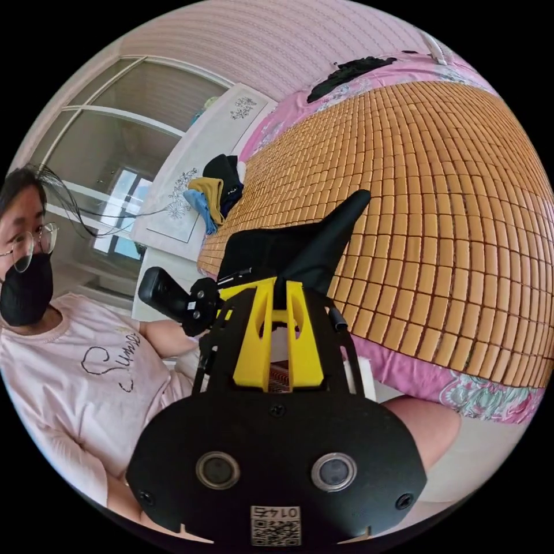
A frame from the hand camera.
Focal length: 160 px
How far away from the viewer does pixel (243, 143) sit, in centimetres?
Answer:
112 centimetres.
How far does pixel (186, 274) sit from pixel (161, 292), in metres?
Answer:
1.35 metres.
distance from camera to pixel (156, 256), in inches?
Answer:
42 inches.
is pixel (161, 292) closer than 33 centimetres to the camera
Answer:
Yes.
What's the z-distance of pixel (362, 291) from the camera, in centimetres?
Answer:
23 centimetres.
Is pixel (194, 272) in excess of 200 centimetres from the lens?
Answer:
No.
